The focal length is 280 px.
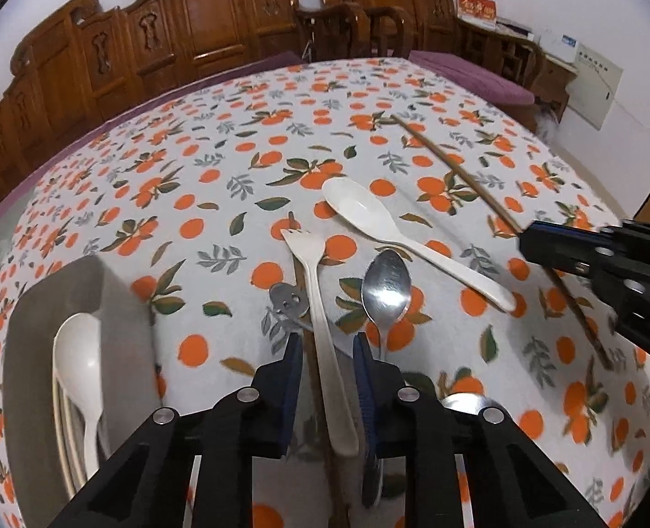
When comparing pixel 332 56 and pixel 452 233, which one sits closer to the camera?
pixel 452 233

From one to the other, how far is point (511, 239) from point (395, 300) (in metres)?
0.125

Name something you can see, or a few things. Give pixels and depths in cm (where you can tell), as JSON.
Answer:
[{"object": "brown chopstick", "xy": [336, 486], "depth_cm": 10.6}, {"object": "metal spoon", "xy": [386, 290], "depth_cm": 15.2}, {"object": "grey open holder", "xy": [55, 308]}, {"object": "white plastic fork", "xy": [315, 281], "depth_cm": 16.7}, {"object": "orange-print tablecloth", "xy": [420, 98], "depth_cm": 34.6}, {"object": "white ceramic spoon", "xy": [375, 221], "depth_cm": 19.3}]

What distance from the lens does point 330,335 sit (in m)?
0.146

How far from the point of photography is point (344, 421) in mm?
125

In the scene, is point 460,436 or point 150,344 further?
point 150,344

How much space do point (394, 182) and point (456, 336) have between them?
0.139m

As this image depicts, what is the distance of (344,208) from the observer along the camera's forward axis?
193mm

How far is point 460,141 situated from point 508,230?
13.7 cm

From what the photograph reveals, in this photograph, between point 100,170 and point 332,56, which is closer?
point 100,170

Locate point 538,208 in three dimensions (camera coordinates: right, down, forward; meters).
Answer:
(0.206, -0.056, 0.211)

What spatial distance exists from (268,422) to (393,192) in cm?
19.5

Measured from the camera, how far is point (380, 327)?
0.152 m

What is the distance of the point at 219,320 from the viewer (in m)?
0.161

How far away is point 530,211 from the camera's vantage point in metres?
0.208

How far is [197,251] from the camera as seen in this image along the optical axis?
19.3cm

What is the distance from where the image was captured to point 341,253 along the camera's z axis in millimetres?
186

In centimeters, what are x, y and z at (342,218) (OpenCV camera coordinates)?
(1.3, -3.4, 20.5)
